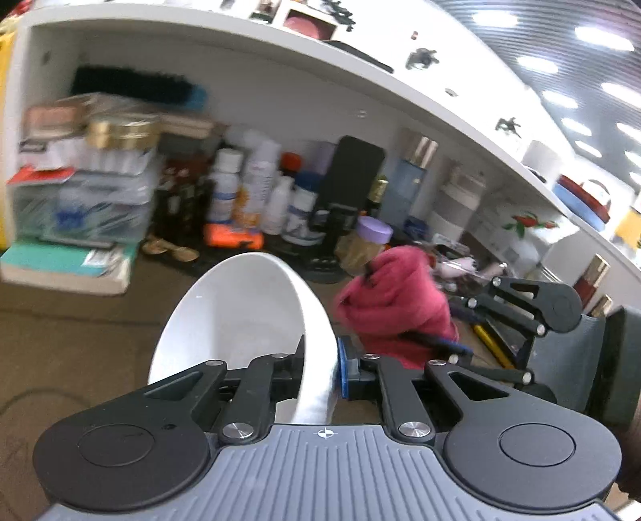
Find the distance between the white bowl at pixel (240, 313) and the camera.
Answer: 6.6 inches.
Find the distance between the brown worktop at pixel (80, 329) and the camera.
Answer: 6.7 inches.
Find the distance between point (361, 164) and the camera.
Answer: 12.6 inches.
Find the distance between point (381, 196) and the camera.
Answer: 18.9 inches.
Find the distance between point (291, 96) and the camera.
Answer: 14.6 inches.
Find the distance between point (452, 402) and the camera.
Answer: 2.6 inches.
